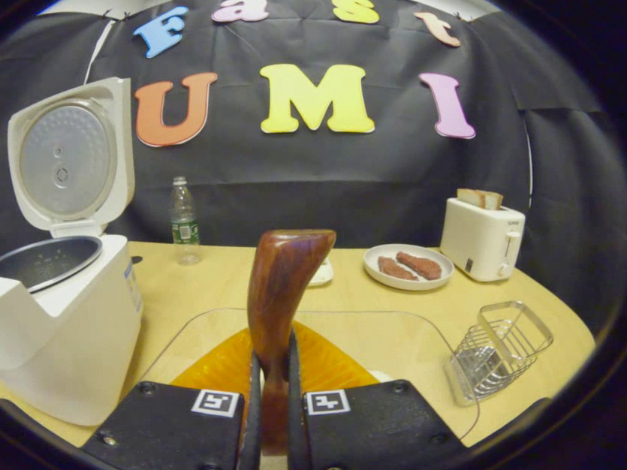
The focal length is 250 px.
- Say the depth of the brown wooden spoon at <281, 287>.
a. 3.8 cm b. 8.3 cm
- b
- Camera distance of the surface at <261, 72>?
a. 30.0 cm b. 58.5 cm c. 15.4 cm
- b
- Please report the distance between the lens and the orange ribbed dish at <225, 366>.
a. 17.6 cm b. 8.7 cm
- b
